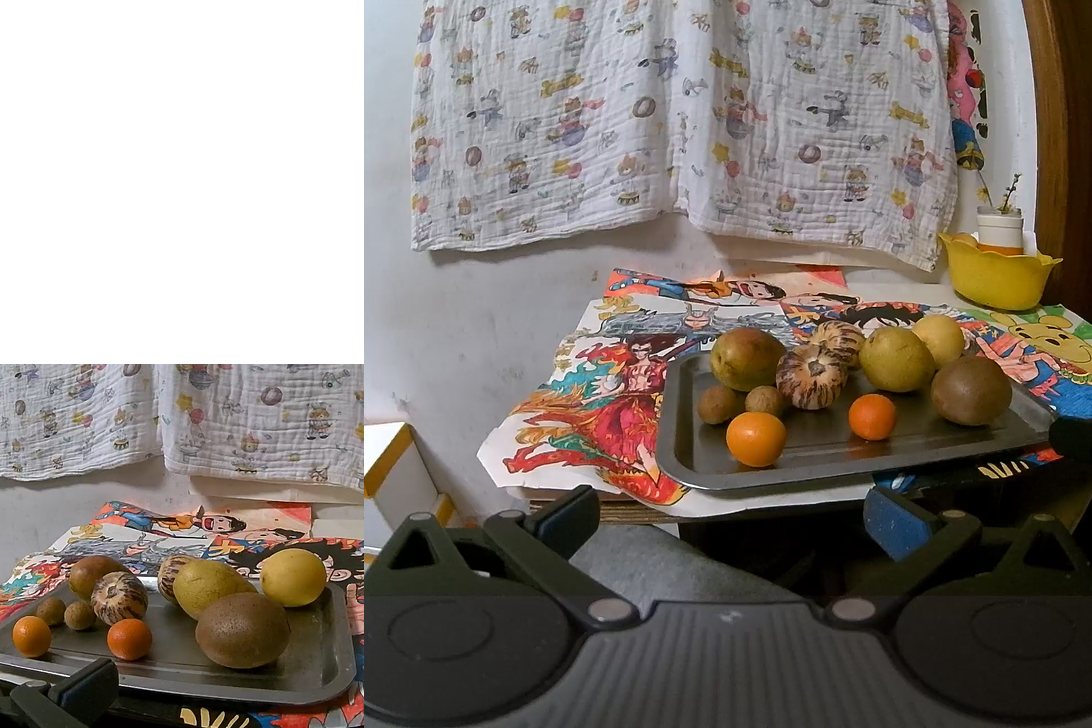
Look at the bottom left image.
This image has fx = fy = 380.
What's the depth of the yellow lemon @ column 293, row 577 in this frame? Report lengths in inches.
Close to 12.5in.
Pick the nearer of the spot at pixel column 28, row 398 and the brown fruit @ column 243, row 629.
That would be the brown fruit @ column 243, row 629.
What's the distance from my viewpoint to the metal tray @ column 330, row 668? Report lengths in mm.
The depth is 230mm.
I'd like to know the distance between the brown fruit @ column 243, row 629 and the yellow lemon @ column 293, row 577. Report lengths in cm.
10.6cm or so.
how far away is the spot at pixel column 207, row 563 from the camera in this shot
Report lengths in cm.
It's 31.8cm away.
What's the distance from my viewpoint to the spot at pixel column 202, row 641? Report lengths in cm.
Roughly 25.3cm from the viewpoint.
